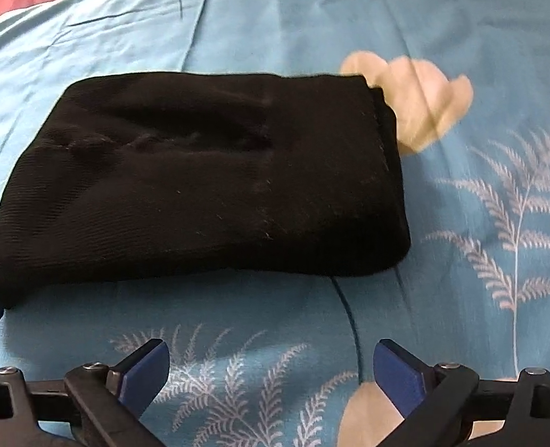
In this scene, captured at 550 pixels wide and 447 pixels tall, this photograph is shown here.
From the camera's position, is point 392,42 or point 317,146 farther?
point 392,42

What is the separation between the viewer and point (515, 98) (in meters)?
0.286

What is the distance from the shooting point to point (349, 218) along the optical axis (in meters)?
0.180

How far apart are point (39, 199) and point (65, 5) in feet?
1.540

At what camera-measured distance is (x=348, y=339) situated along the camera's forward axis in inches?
7.34

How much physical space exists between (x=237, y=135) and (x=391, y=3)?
11.43 inches

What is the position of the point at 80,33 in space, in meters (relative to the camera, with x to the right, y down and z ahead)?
(-0.256, -0.257, 0.443)

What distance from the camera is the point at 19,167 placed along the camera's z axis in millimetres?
223

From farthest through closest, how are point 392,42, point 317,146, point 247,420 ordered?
point 392,42 > point 317,146 > point 247,420

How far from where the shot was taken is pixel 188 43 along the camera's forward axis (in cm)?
38.4

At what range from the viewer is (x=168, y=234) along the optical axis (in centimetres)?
19.2

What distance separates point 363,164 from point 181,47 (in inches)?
11.14

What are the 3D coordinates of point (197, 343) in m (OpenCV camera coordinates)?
(-0.040, 0.062, 0.199)

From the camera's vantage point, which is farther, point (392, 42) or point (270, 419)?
point (392, 42)

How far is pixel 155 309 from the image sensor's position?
21.2cm

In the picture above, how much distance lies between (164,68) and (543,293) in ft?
1.219

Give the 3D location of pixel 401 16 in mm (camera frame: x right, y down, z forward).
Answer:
(133, -220, 366)

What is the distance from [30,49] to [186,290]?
46.9 cm

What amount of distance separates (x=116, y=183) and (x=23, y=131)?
0.238m

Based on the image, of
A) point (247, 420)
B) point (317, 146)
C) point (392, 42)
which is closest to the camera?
point (247, 420)

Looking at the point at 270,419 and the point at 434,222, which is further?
the point at 434,222

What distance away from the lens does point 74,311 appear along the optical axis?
8.44 inches

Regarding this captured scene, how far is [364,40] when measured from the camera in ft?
1.131
